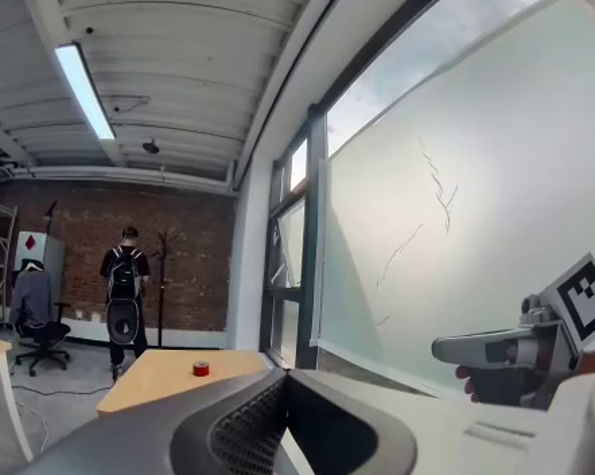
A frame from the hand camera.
Okay, how far behind the table at (155, 384) does the surface at (123, 341) sit? A rough figure will do.
Roughly 98 centimetres.
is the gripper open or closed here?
I can't tell for sure from this view, since it's not clear how the gripper's jaws are positioned.
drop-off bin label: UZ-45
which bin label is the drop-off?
UZ-45
Please report the distance between the lens and the surface at (436, 264). A rough figure will do.
Roughly 64 centimetres.
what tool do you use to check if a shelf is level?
a spirit level
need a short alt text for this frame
Wide-angle view of a room with large windows, a ceiling light and someone standing with their back to the camera.
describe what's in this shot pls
An indoor workspace with a brick wall and tall windows, where a person wearing a backpack-like pack stands facing away beyond a table, with gripper hardware in the foreground.
